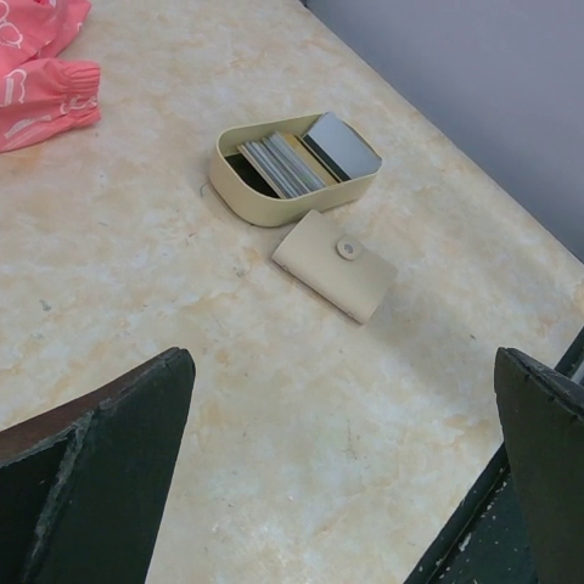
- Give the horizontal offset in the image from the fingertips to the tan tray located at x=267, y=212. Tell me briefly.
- Approximately 6.9 centimeters to the left.
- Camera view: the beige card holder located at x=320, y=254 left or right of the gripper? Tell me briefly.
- Left, no doubt.
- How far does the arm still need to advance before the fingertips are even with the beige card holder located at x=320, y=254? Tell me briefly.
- 25.8 centimeters along the approach axis.
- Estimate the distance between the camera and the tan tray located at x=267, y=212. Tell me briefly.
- Close to 48.2 centimeters.
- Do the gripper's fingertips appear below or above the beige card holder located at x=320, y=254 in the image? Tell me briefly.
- The gripper's fingertips appear below the beige card holder located at x=320, y=254 in the image.
